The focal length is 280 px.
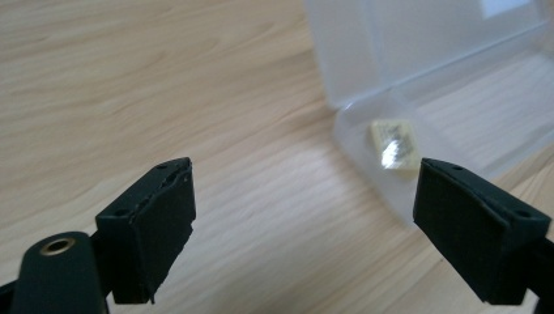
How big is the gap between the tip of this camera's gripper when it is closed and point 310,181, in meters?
0.04

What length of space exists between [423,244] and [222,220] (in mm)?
99

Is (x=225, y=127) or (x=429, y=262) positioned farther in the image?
(x=225, y=127)

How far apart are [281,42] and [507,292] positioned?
0.686 feet

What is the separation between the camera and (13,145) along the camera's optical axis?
0.16 metres

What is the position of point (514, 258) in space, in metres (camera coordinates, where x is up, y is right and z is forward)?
(-0.023, 0.053, 0.063)

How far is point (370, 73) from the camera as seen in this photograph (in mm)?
166

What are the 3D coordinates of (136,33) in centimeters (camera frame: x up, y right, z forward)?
(10.0, -11.4, 22.8)

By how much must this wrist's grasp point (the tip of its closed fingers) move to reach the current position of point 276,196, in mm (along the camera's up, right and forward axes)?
(-13, -10, 35)

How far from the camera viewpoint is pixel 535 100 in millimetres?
198

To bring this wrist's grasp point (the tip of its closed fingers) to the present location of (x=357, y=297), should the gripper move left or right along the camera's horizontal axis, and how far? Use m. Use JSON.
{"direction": "right", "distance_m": 0.025}

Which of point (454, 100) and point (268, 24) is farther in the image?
point (268, 24)

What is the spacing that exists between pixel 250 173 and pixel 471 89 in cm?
17.1

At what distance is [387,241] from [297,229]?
44 mm

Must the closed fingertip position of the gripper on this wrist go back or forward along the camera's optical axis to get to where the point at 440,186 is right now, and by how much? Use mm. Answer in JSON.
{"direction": "back", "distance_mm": 31}

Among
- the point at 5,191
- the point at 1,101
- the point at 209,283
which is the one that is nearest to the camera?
the point at 209,283

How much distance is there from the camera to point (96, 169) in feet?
0.50

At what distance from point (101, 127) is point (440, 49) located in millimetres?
223

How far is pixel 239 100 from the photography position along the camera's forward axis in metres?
0.19

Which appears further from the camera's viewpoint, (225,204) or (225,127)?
(225,127)

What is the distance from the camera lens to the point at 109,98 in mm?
185

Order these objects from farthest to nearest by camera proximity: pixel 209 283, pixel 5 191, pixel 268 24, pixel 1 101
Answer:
pixel 268 24 → pixel 1 101 → pixel 5 191 → pixel 209 283

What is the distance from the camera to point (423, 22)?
0.592 ft

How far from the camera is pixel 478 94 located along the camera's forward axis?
199 millimetres

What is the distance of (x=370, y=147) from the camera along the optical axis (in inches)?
6.67

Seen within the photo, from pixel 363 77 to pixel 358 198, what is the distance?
6.9 cm

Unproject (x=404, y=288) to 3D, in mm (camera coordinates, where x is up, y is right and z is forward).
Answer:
(-58, 56, 125)
